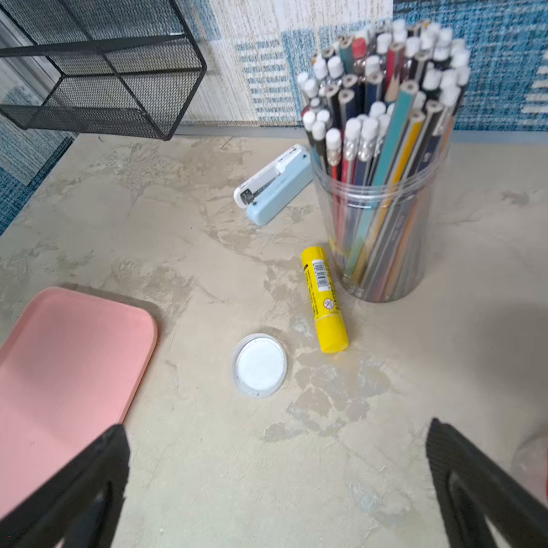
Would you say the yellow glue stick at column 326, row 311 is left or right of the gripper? Right
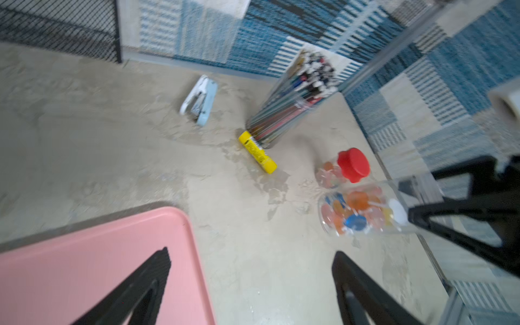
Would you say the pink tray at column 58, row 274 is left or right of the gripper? Left
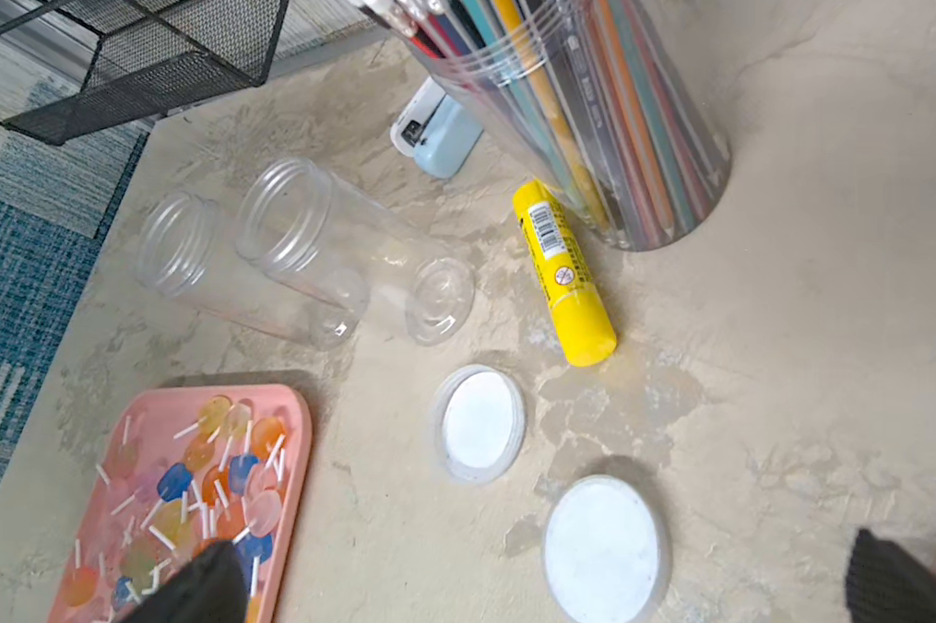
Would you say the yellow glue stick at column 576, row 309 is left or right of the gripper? Right
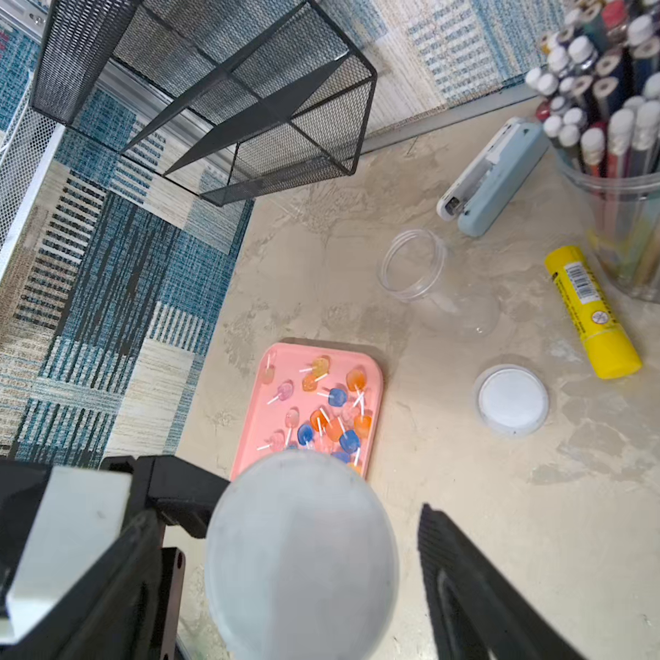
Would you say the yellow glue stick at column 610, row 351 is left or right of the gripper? Right
